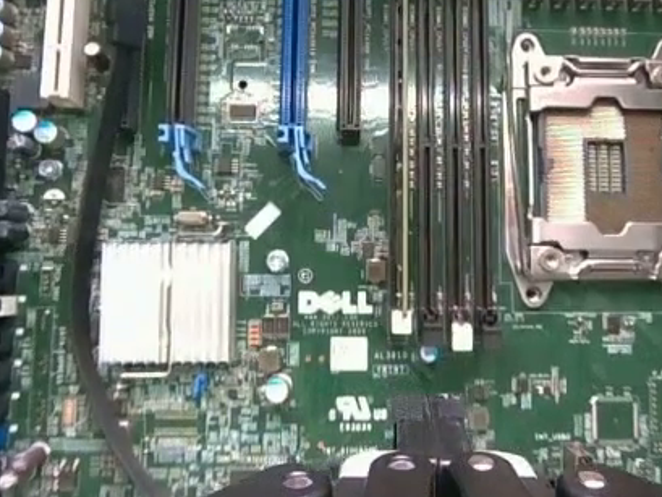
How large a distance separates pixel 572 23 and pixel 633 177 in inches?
2.53

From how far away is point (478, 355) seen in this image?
229 mm

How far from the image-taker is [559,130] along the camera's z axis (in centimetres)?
23.0

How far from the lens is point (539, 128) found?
23.1 centimetres

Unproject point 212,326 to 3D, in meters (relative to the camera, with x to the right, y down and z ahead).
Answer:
(-0.040, 0.027, 0.228)

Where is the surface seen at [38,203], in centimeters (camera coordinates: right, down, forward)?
(-10.5, -1.7, 24.0)

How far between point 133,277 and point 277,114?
78mm

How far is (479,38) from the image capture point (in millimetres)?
234

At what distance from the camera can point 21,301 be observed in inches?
9.37

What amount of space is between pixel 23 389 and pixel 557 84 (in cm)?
22.2

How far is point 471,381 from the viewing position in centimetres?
22.9

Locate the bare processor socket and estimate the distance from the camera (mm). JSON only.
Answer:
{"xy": [601, 174], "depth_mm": 230}

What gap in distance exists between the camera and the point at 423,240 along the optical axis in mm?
229

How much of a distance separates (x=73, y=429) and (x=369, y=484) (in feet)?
0.54

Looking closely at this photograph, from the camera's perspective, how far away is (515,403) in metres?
0.23
